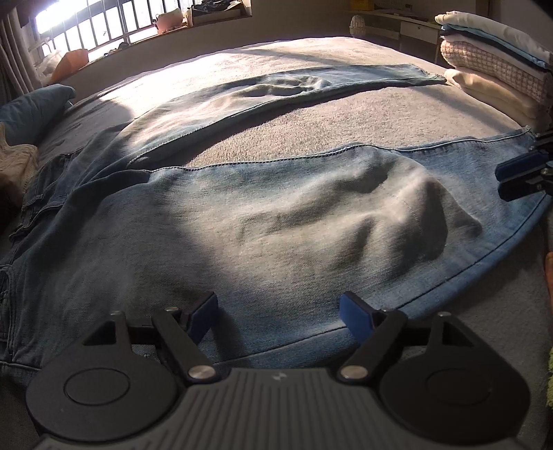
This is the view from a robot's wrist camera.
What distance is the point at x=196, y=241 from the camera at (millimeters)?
172 millimeters
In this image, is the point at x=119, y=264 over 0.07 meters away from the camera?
Yes
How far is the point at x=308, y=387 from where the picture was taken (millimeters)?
53 millimeters
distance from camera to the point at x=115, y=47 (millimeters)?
1334 millimeters
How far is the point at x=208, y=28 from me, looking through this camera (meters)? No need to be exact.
1.14 meters
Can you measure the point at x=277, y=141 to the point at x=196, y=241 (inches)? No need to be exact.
6 inches
